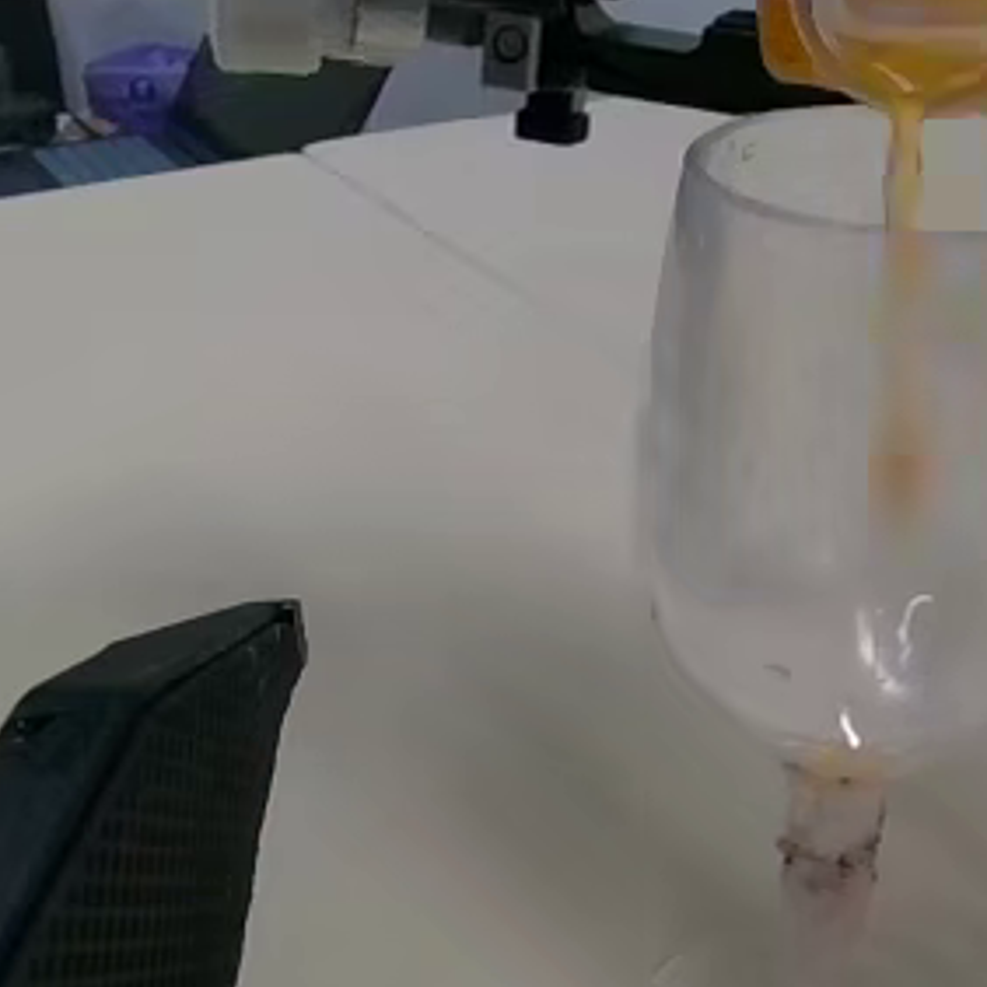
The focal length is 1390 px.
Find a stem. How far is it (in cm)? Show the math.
Location: (834, 824)
Opposite edges: (783, 907), (866, 916)
Span in the image = sqrt((866 - 783)^2 + (916 - 907)^2) = 83 px
Physical span ≈ 1.5 cm
Distance = focal length * physical span / span in the image = 1390 * 1.5 / 83 = 25.1 cm
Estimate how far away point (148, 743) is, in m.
0.074
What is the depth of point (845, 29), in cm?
18.7
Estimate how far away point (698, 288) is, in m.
0.186
